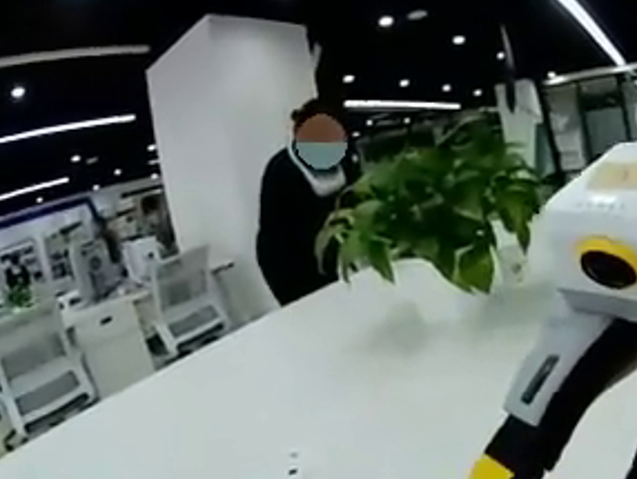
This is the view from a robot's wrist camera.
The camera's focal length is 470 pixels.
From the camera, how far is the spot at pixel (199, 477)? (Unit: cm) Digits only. 48.3
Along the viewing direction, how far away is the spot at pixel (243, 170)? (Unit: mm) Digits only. 3258
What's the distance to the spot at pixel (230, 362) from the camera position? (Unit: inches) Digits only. 35.4
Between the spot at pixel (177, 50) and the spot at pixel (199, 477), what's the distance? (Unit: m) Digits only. 3.685
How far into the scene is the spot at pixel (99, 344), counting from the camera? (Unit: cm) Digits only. 229.8
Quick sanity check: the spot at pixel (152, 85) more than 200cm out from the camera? yes
